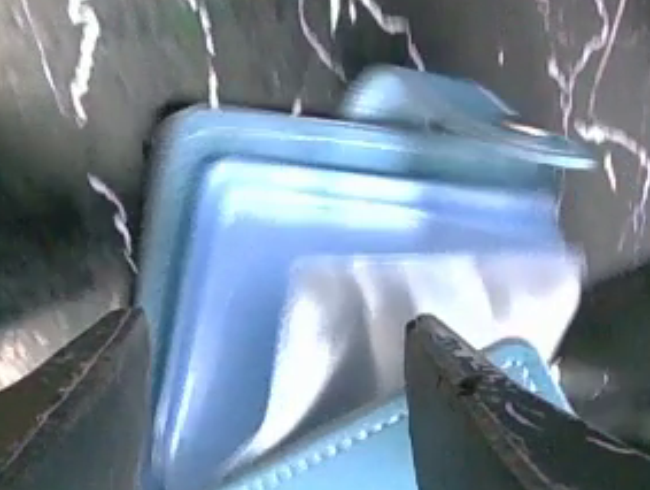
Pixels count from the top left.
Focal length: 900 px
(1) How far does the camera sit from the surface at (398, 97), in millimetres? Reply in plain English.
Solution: The surface at (398, 97) lies at roughly 187 mm from the camera.
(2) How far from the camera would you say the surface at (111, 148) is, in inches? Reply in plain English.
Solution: Measured from the camera, the surface at (111, 148) is 6.1 in away.
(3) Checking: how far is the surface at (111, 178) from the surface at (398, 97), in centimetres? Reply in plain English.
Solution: Measured point to point, the surface at (111, 178) and the surface at (398, 97) are 6.4 cm apart.
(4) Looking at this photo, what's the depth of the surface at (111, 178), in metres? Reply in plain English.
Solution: Looking through the camera, the surface at (111, 178) is about 0.157 m away.
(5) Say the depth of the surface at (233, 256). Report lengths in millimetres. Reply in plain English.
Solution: The surface at (233, 256) appears at a camera distance of 170 mm.
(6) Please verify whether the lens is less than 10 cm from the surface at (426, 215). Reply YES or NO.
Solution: NO.
